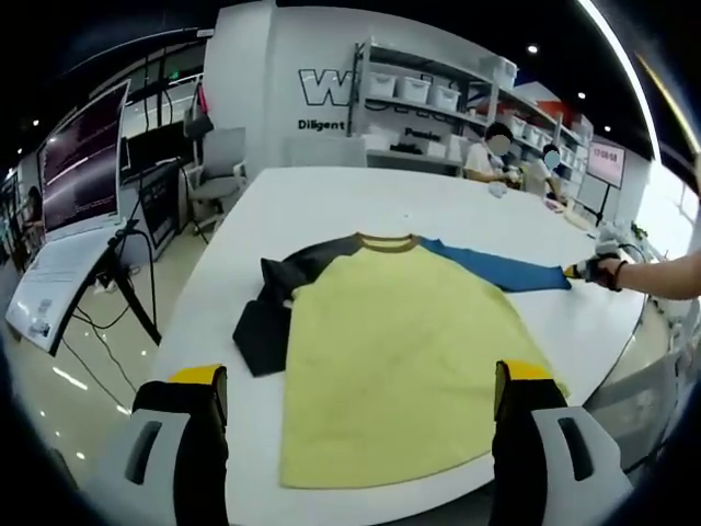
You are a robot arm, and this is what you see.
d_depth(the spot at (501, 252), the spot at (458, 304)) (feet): 0.5
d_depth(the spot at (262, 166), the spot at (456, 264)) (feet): 6.1
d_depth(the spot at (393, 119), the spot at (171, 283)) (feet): 3.6
